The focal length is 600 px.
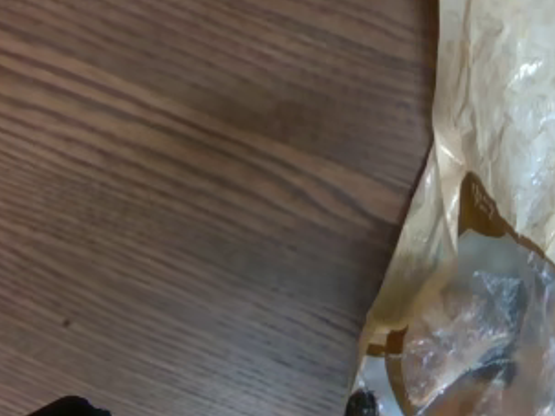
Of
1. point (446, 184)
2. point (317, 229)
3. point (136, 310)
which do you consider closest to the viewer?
point (446, 184)

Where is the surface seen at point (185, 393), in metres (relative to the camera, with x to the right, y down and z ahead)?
(-0.035, 0.073, 0.241)

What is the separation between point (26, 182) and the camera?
0.237 m

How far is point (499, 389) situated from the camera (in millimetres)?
179

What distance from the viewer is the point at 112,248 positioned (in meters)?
0.234

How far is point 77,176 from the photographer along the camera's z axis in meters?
0.231

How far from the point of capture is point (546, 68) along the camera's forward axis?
0.148 metres

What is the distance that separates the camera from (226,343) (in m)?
0.232

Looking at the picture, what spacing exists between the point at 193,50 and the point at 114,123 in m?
0.039

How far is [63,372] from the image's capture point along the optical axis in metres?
0.252

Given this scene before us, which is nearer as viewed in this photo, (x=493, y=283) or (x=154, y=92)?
(x=493, y=283)

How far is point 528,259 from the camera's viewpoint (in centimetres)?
16.3

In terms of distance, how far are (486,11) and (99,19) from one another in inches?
5.15

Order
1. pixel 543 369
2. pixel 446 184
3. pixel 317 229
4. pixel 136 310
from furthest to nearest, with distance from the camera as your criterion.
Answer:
pixel 136 310 > pixel 317 229 > pixel 446 184 > pixel 543 369

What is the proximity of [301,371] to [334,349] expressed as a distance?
16 millimetres

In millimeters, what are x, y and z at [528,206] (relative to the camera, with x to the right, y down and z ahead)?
(70, -1, 157)

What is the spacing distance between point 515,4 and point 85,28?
144mm

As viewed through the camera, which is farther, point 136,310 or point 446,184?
point 136,310

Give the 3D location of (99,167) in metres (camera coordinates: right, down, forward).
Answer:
(-0.062, -0.014, 0.228)

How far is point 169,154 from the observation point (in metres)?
0.221

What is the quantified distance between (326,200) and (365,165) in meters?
0.019

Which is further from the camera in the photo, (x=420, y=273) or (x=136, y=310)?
(x=136, y=310)

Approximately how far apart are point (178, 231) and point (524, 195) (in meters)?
0.125
